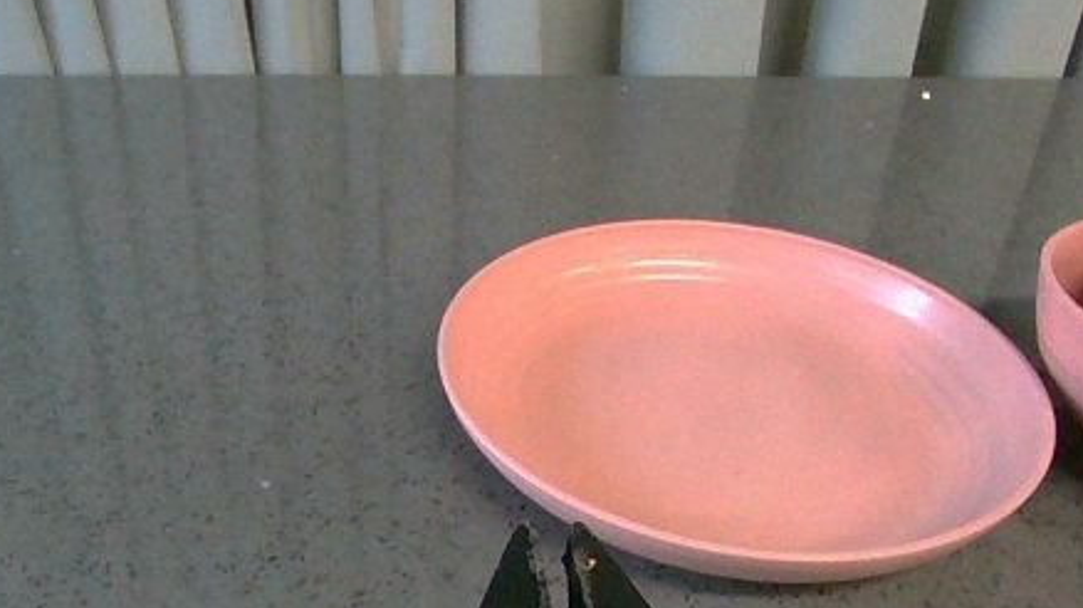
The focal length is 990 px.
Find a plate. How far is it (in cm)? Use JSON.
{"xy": [747, 401], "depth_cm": 34.3}
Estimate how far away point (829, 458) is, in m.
0.317
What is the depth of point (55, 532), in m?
0.293
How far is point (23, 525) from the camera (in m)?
0.296
